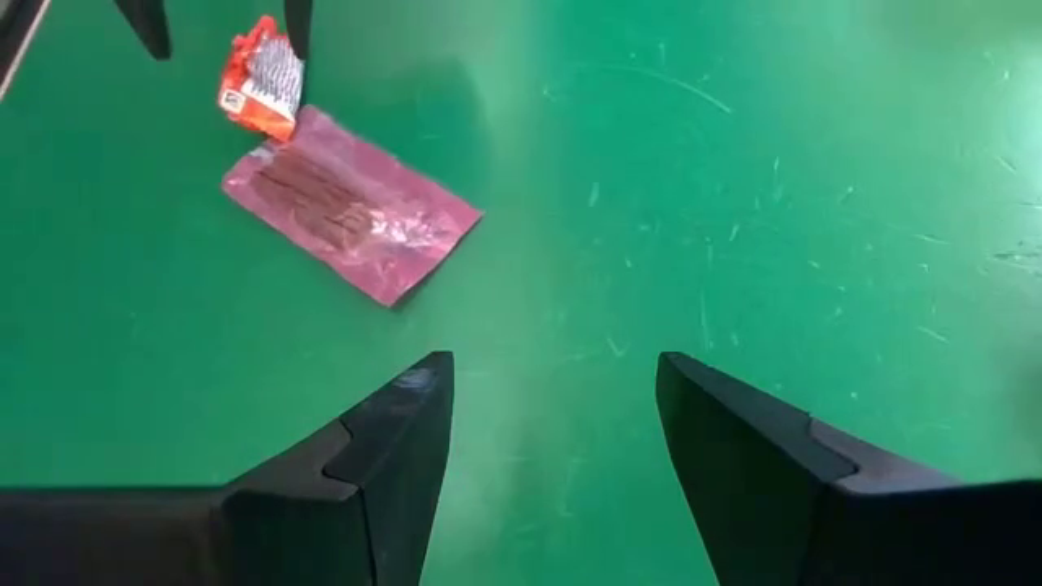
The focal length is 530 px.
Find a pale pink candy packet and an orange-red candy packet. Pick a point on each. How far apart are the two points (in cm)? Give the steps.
Pale pink candy packet: at (360, 210), depth ≈ 23.3 cm
Orange-red candy packet: at (262, 78), depth ≈ 24.6 cm
Gap across the image ≈ 8.1 cm
Depth gap = 24.6 - 23.3 = 1.3 cm
Straight-line distance = sqrt(gap across the image^2 + depth gap^2) = sqrt(8.1^2 + 1.3^2) = 8.2 cm
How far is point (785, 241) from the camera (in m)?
0.22
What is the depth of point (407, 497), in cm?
7.3
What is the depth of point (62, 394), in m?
0.21
